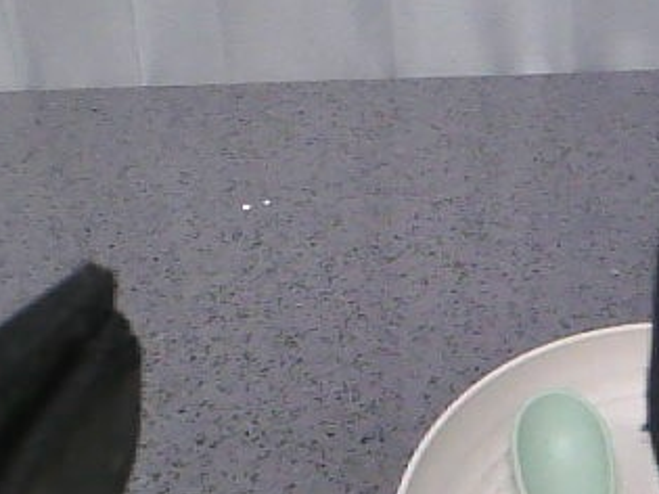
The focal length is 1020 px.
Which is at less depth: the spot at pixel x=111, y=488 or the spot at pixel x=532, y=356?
The spot at pixel x=111, y=488, I think.
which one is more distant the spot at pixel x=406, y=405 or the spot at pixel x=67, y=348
The spot at pixel x=406, y=405, by depth.
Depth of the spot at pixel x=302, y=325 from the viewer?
The camera is 0.487 meters from the spot at pixel x=302, y=325.
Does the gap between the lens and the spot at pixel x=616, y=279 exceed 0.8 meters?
No
